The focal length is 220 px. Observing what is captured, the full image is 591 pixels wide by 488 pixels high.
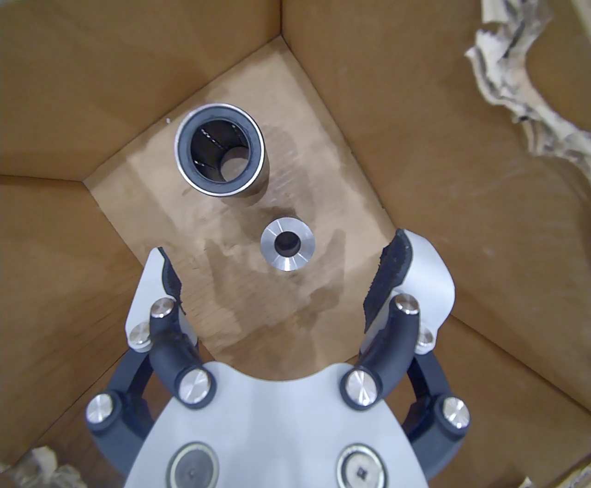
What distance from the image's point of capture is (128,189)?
0.629 ft

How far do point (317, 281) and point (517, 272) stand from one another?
140 millimetres

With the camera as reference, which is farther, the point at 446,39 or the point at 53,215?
the point at 53,215

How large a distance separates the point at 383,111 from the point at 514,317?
5.38 inches

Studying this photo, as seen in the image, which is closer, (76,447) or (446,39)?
(446,39)

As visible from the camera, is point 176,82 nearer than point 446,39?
No

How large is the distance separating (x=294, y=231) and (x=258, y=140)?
61mm

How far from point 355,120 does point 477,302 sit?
15.1 centimetres

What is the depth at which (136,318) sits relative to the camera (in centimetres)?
8.3

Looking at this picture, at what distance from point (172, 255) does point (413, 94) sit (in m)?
0.21

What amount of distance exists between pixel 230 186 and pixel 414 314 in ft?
0.35

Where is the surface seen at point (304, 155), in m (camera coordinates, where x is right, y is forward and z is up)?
(0.016, 0.189, 0.068)

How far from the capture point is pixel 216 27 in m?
0.13

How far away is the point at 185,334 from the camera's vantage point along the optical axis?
0.255ft

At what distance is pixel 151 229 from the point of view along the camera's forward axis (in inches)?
7.76

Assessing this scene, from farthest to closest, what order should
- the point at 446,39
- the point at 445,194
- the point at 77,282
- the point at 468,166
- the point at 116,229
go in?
1. the point at 116,229
2. the point at 77,282
3. the point at 445,194
4. the point at 468,166
5. the point at 446,39

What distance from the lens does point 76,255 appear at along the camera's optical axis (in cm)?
14.9

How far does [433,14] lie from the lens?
6.3 centimetres

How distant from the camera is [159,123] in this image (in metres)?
0.18

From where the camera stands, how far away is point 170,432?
48 millimetres

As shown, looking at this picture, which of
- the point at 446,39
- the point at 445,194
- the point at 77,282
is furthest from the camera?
the point at 77,282

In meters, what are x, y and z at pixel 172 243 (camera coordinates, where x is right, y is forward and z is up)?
(-0.103, 0.199, -0.009)

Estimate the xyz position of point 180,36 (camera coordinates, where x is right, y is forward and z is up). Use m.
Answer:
(-0.063, 0.124, 0.118)
